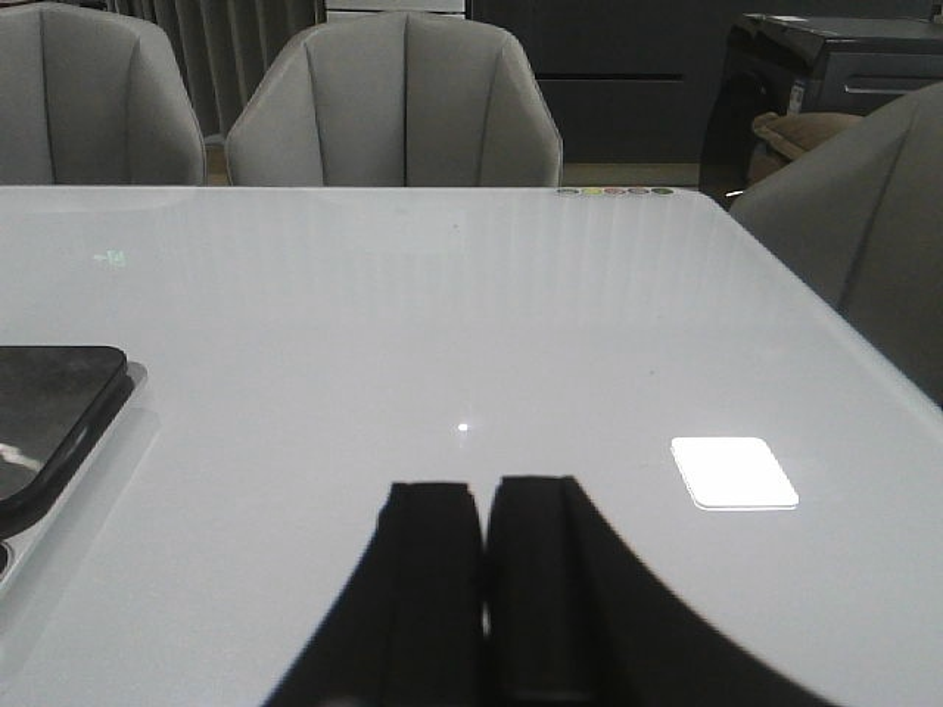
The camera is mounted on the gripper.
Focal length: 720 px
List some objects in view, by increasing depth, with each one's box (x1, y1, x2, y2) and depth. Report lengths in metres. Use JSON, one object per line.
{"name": "black and silver device", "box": [0, 346, 134, 538], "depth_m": 0.386}
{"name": "white square", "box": [672, 437, 799, 510], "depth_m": 0.415}
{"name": "gray chair", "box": [731, 84, 943, 402], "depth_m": 0.757}
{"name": "gray chair", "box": [0, 3, 205, 184], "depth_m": 1.073}
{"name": "gray chair", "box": [227, 12, 561, 187], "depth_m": 1.119}
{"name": "brown cushion", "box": [753, 112, 862, 161], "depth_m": 1.519}

